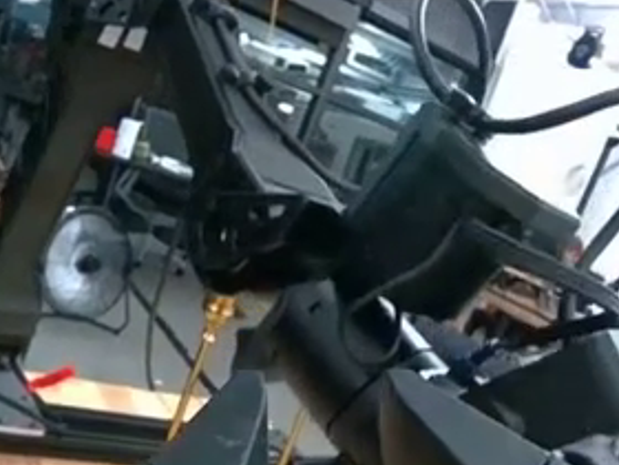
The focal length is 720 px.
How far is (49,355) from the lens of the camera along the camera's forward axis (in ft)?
9.844

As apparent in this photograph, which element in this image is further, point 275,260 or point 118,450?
point 118,450

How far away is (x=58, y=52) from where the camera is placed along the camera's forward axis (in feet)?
1.621

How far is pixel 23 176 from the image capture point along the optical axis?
1.756ft

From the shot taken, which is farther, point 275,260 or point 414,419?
point 275,260

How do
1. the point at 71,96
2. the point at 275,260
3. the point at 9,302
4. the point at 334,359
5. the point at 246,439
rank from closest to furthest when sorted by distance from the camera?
the point at 246,439, the point at 334,359, the point at 275,260, the point at 71,96, the point at 9,302

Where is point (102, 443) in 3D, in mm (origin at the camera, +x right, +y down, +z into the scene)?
(-198, 201, 664)

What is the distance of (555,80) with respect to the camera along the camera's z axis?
506.5cm

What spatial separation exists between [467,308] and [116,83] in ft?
1.081

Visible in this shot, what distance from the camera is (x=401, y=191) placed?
280 millimetres

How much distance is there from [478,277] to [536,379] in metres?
0.042

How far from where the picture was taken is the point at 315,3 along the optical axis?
15.986 ft

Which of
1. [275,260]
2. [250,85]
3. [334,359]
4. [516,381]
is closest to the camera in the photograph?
[516,381]

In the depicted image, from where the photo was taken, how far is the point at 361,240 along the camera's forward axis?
0.290 m

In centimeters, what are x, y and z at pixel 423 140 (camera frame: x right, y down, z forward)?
(4.3, -3.5, 28.2)

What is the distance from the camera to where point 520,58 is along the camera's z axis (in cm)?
524.9

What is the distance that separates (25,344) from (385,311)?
0.422 meters

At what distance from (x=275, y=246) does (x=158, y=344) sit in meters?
3.417

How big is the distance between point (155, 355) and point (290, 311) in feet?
10.846

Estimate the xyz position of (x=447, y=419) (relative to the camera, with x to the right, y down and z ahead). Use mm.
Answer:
(17, 23, 87)

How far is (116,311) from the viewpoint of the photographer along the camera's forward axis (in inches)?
147.43

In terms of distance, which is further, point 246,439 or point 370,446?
point 370,446

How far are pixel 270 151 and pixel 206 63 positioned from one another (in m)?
0.074
